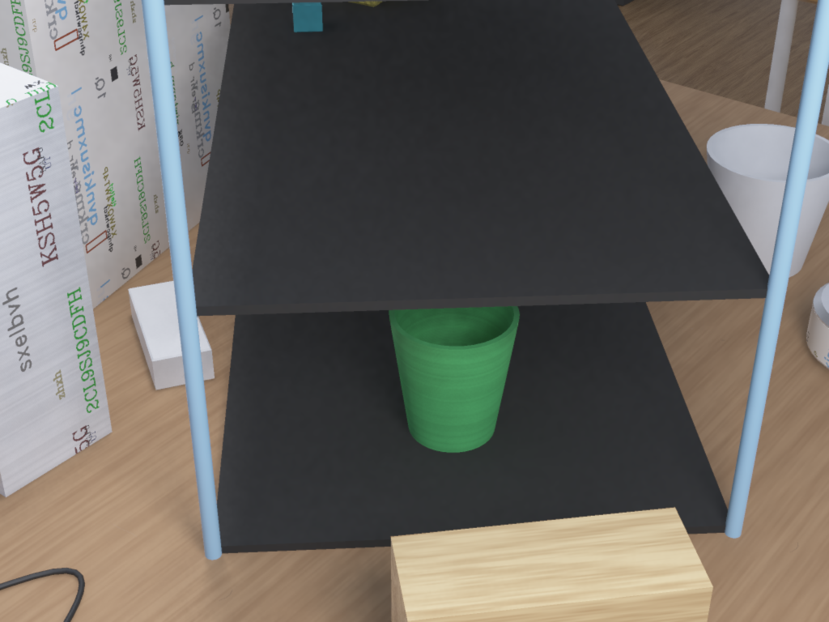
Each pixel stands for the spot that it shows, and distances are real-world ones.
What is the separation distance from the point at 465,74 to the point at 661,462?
0.269 meters

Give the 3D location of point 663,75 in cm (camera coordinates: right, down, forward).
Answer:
(58.1, -54.9, 303.3)

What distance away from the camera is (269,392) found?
0.769 metres

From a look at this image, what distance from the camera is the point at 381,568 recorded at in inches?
25.69

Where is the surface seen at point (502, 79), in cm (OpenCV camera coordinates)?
(5.4, -14.2, 79.8)

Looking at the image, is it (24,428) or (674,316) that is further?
(674,316)

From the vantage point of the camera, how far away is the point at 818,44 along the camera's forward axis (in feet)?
1.730

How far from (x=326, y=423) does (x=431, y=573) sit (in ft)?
0.670

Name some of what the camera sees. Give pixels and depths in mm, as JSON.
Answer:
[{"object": "block", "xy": [307, 17], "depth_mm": 859}]

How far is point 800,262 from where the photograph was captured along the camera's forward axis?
34.90 inches

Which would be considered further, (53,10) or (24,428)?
(53,10)

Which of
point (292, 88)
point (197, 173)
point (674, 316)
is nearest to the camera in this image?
point (292, 88)

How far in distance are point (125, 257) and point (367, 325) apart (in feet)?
0.578

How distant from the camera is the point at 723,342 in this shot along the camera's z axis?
82.2cm

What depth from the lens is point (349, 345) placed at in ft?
2.658

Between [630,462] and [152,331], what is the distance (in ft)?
0.974

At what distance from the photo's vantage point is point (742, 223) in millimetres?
862

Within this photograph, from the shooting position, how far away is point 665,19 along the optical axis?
3343 mm
